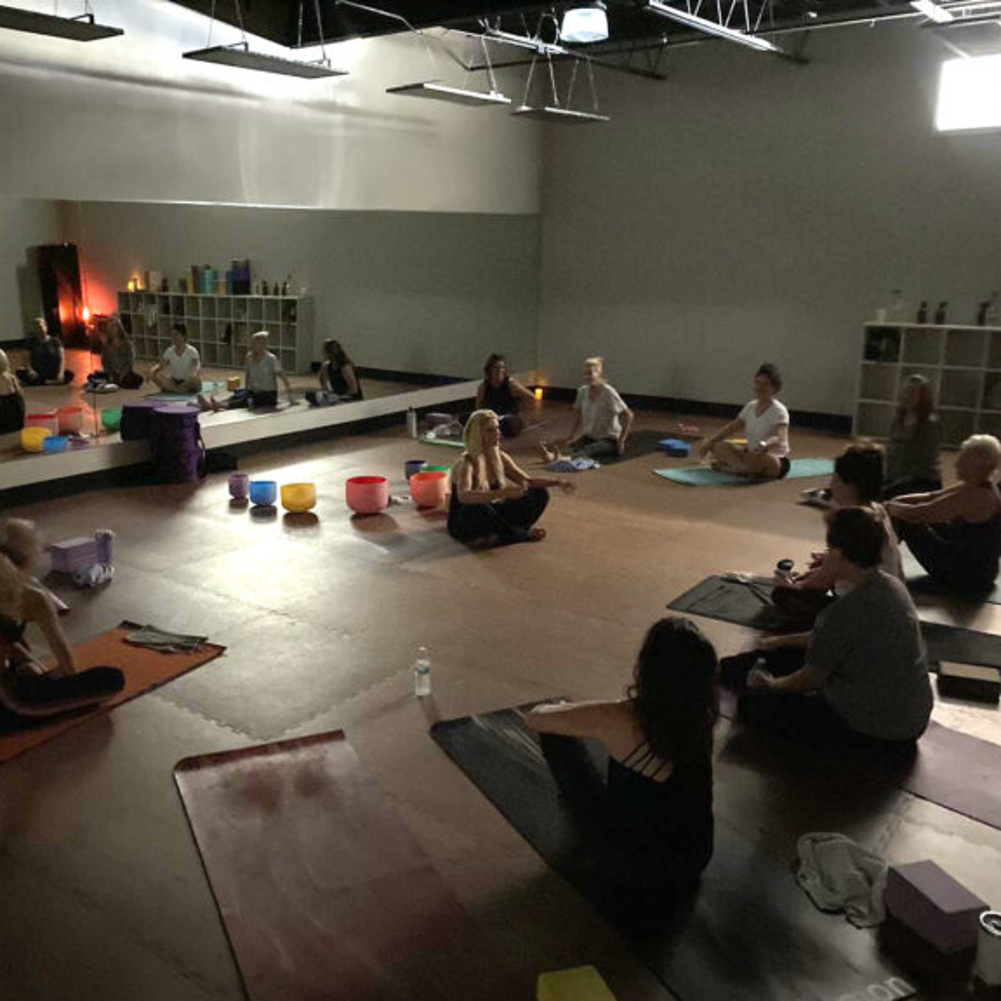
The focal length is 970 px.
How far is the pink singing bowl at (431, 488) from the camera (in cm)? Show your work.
Endpoints: (409, 490), (449, 490)
Actual size ~ 30.5 cm
Apparent size = 449 - 409 = 40 px
Distance from the camera = focal length * actual size / apparent size = 970 * 30.5 / 40 = 739.6 cm
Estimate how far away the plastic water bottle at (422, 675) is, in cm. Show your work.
Endpoints: (423, 646), (423, 698)
Actual size ~ 23.4 cm
Apparent size = 698 - 646 = 52 px
Distance from the camera = focal length * actual size / apparent size = 970 * 23.4 / 52 = 436.5 cm
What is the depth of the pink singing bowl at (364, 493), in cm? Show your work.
Endpoints: (345, 495), (390, 495)
Actual size ~ 33.6 cm
Apparent size = 390 - 345 = 45 px
Distance from the camera = focal length * actual size / apparent size = 970 * 33.6 / 45 = 724.3 cm
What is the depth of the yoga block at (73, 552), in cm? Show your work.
Endpoints: (50, 561), (97, 548)
Actual size ~ 30.3 cm
Apparent size = sqrt((97 - 50)**2 + (561 - 548)**2) = 49 px
Distance from the camera = focal length * actual size / apparent size = 970 * 30.3 / 49 = 599.8 cm
